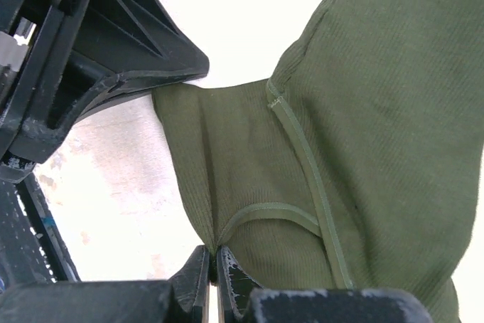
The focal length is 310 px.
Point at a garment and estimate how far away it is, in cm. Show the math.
Location: (337, 144)
Edge pixels: (161, 121), (479, 170)
Span in pixels = sqrt((479 - 161)^2 + (170 - 121)^2) = 322 px
Actual span ≈ 17.9 cm
Distance = focal length * actual span / span in pixels = 310 * 17.9 / 322 = 17.2 cm
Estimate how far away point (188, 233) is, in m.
0.224
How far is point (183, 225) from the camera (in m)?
0.224
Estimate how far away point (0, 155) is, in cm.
10.1
